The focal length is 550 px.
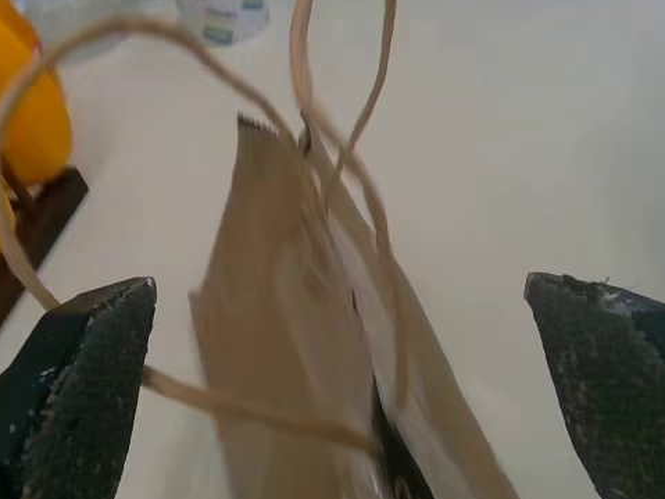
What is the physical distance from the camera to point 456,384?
254 millimetres

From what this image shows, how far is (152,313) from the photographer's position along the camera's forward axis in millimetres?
102

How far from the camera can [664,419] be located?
71mm

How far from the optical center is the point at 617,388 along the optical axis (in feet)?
0.262

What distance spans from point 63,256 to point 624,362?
1.149 feet

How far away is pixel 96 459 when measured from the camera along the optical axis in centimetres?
7.3

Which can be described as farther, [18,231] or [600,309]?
[18,231]

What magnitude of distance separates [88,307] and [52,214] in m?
0.319

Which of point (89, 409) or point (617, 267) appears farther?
point (617, 267)

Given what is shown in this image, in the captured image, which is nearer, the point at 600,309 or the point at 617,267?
the point at 600,309

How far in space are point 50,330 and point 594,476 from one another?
83 millimetres

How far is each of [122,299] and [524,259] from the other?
0.257m

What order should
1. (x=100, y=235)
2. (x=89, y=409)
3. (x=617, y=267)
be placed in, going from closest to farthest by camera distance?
(x=89, y=409) < (x=617, y=267) < (x=100, y=235)

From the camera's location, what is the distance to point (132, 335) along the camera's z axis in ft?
0.295

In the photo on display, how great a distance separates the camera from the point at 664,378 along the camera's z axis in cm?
7.1

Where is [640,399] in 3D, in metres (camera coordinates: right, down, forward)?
(0.041, 0.020, 0.075)

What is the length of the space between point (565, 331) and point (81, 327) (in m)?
0.077

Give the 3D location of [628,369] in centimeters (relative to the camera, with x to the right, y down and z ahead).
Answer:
(4.1, 1.7, 7.8)

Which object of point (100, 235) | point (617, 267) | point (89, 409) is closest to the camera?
point (89, 409)

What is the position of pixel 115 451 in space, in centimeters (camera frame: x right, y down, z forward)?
(-3.2, 3.0, 7.9)

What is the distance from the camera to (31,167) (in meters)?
0.346

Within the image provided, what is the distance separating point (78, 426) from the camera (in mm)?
68

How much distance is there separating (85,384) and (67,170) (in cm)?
35.9
